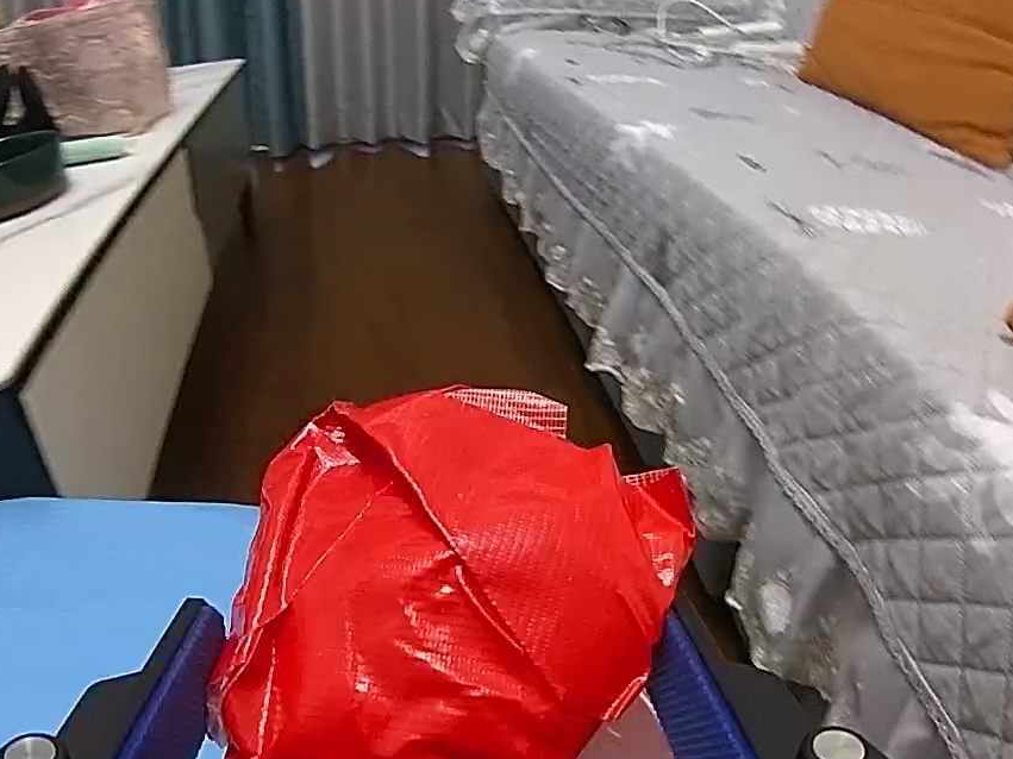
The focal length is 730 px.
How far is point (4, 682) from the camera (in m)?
0.326
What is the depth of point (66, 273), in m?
0.489
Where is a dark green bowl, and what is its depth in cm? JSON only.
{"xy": [11, 175], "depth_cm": 58.9}
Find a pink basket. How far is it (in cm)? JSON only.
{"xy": [97, 51], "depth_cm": 75.4}
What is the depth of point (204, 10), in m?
1.762
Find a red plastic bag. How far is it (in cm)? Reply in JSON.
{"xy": [461, 583], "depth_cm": 10.3}
